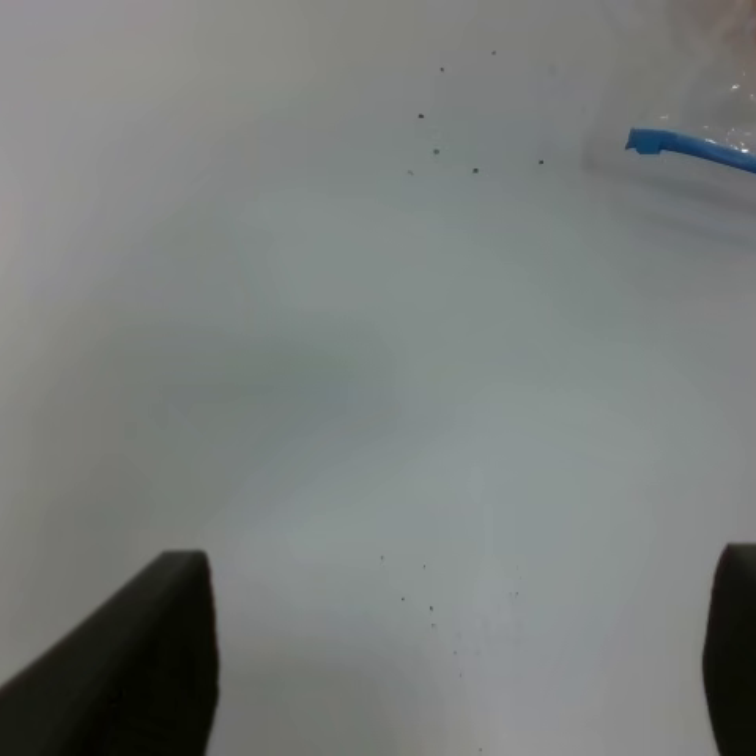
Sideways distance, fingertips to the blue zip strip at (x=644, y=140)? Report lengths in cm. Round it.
It's 10 cm to the right.
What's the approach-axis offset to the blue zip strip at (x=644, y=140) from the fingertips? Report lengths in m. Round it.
Roughly 0.39 m ahead of the tips.
